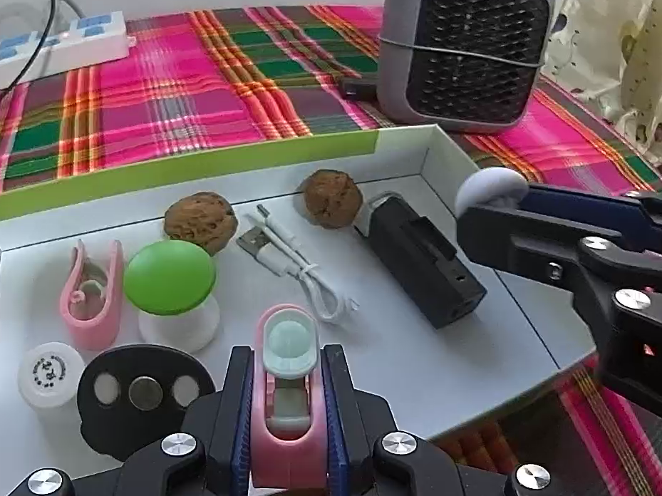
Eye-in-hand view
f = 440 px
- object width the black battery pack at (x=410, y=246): 3 centimetres
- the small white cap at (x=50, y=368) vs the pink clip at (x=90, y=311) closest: the small white cap
